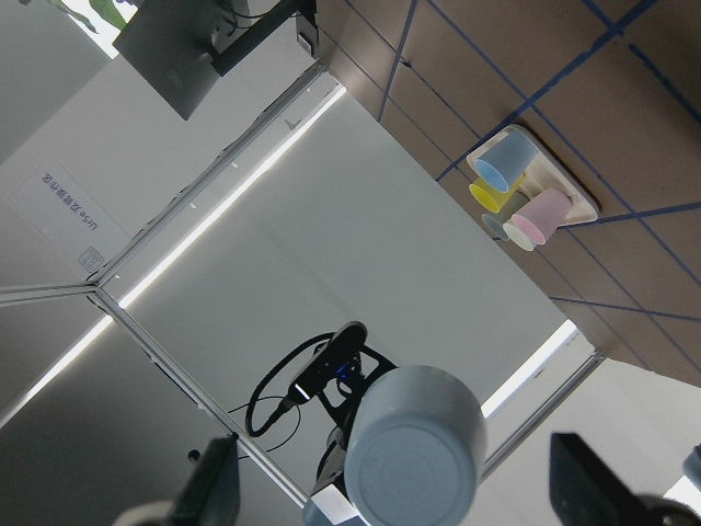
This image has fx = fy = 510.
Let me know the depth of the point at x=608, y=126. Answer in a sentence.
Seen from the camera, the point at x=608, y=126 lies at a depth of 0.657 m.
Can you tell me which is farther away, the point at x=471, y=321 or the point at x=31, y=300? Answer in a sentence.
In terms of distance to the camera, between the point at x=471, y=321 and the point at x=31, y=300 the larger belongs to the point at x=471, y=321.
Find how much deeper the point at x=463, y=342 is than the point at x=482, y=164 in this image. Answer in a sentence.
The point at x=463, y=342 sits deeper in the scene than the point at x=482, y=164, by 1.716 m.
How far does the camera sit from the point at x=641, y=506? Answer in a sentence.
In camera coordinates, the point at x=641, y=506 has a depth of 0.111 m.
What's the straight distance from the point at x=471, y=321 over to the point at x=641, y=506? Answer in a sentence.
The distance separating the point at x=471, y=321 and the point at x=641, y=506 is roughly 2.534 m.
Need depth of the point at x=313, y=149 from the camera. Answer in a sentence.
From where the picture was taken, the point at x=313, y=149 is about 2.598 m away.
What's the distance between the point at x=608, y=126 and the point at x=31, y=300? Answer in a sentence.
A string stretched from the point at x=608, y=126 to the point at x=31, y=300 would measure 1.218 m.
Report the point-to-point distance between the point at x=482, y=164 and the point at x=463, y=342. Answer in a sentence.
The Euclidean distance from the point at x=482, y=164 to the point at x=463, y=342 measures 1.841 m.
